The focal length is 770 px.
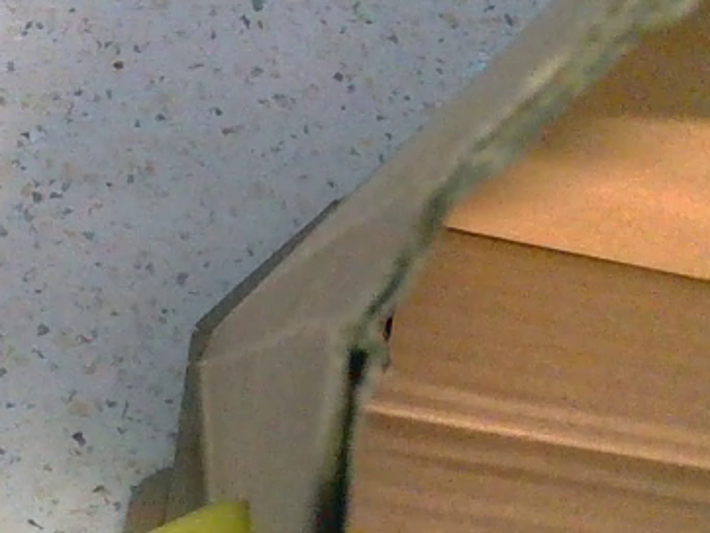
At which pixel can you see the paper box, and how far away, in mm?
(644, 394), 205 mm

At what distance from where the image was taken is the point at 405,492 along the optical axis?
0.615 ft

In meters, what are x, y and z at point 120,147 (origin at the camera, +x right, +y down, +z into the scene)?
(-0.058, -0.029, 0.184)

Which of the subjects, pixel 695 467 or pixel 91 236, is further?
pixel 695 467

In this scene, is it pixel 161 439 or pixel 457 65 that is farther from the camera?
pixel 457 65

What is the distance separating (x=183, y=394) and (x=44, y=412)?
0.03m

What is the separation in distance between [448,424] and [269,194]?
0.07m

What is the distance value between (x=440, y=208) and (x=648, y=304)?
15.9 cm

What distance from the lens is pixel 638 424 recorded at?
8.01 inches

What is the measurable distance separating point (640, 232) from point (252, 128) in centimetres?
10.1

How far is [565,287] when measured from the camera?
201mm

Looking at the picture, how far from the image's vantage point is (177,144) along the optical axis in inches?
7.41

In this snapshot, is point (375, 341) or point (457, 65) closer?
point (375, 341)

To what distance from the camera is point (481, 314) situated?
0.636 feet

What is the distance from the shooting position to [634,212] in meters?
0.20

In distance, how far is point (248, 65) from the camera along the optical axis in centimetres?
19.8

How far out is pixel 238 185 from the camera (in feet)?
0.62

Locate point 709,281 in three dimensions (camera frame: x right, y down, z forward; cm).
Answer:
(9.2, 0.4, 21.3)
